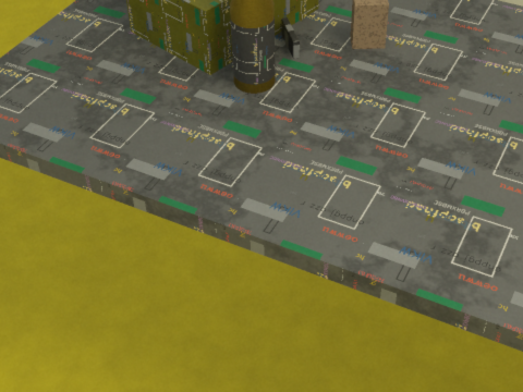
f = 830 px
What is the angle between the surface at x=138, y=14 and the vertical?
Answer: Approximately 0 deg
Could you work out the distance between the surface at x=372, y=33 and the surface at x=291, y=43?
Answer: Approximately 113 mm
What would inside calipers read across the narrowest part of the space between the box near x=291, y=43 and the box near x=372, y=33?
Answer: Approximately 78 mm
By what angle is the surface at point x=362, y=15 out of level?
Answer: Approximately 90 deg
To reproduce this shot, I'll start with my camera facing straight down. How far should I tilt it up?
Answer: Approximately 46 deg
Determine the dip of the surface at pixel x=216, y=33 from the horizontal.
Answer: Approximately 90 deg
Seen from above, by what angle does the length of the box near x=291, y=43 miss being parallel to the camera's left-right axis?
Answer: Approximately 76 deg
